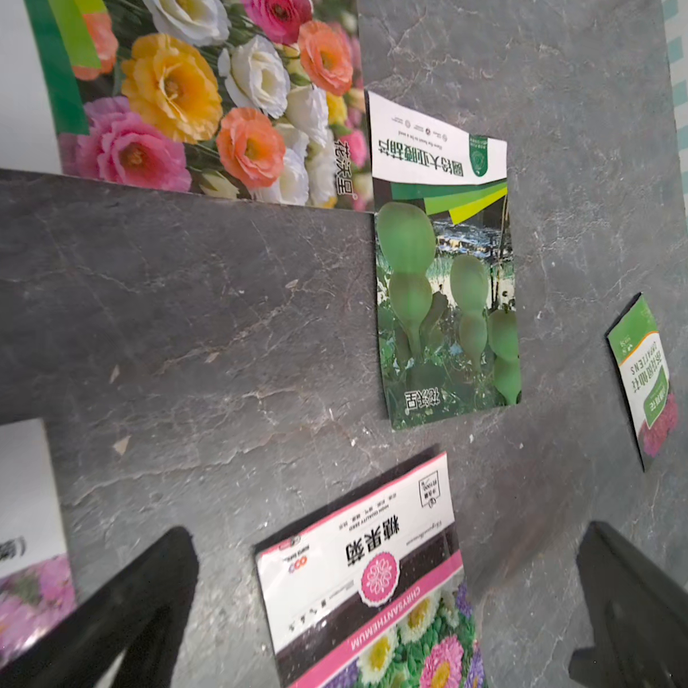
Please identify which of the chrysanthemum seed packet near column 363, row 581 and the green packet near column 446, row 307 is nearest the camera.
the chrysanthemum seed packet
